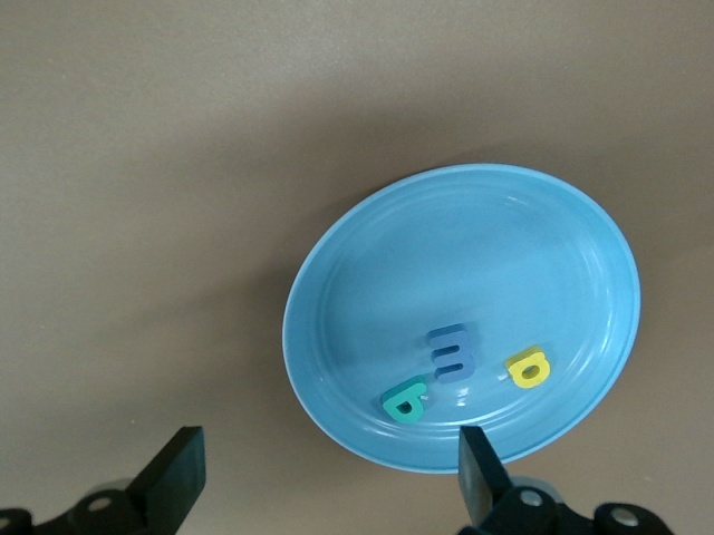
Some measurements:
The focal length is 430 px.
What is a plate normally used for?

Holding or serving food.

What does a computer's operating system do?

It manages the computer's hardware and lets other programs run on it.

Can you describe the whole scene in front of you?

I'm looking down at a plain tan surface with a blue plate on it. Three small letter-shaped pieces, one green, one blue-purple and one yellow, lie on the plate. My two dark gripper fingers reach in from the bottom of the view, and soft shadows fall across the surface.

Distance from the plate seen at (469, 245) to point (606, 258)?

Roughly 73 millimetres

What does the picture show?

A round blue plate holding three small colorful letter-shaped pieces sits on a plain tan surface, with dark gripper fingers at the bottom edge.

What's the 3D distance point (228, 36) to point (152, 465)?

Roughly 178 millimetres

